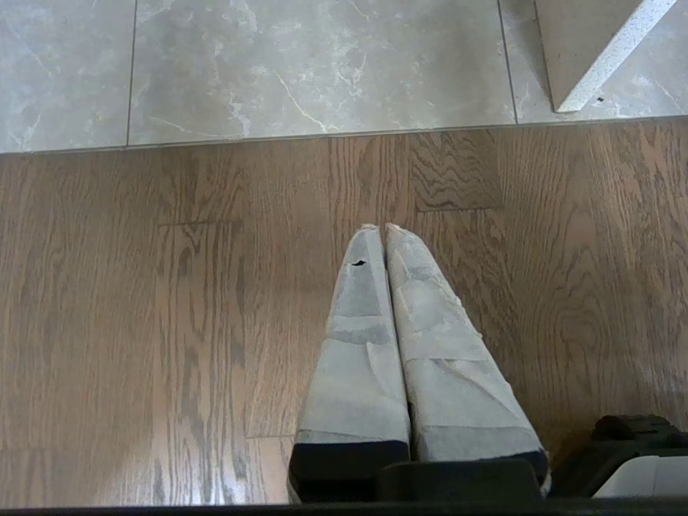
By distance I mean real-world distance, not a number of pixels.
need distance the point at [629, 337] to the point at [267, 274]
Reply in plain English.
Roughly 52.1 centimeters.
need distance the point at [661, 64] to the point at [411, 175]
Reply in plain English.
Roughly 44.8 centimeters.
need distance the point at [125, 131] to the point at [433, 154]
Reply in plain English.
Roughly 48.1 centimeters.
